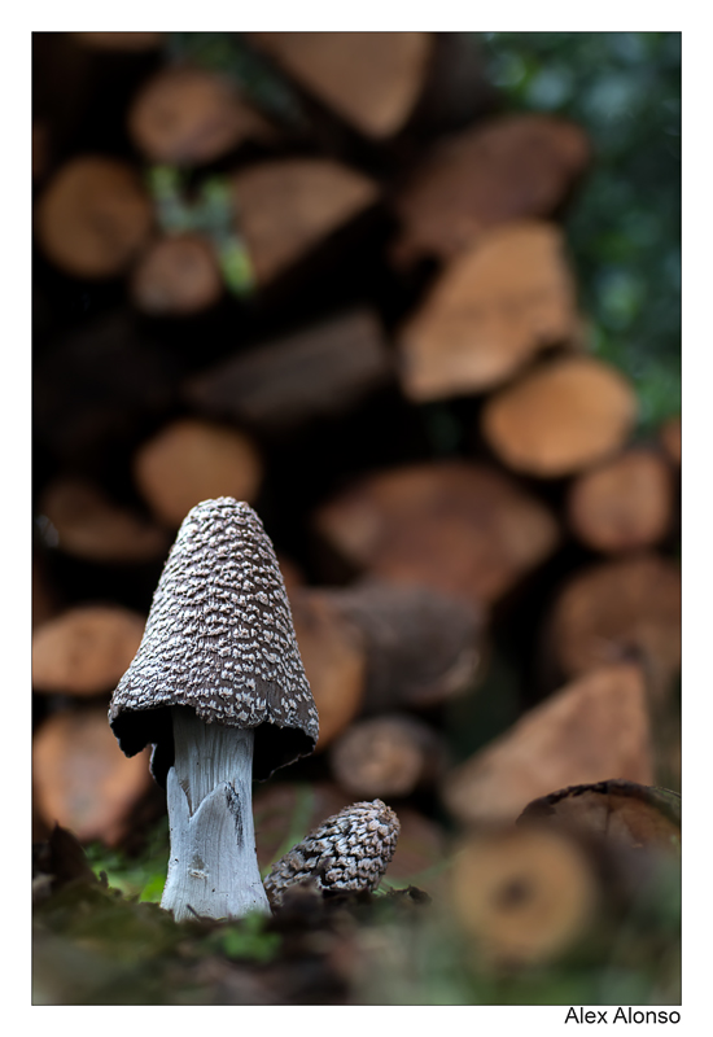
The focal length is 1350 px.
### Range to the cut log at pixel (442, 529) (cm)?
111.7

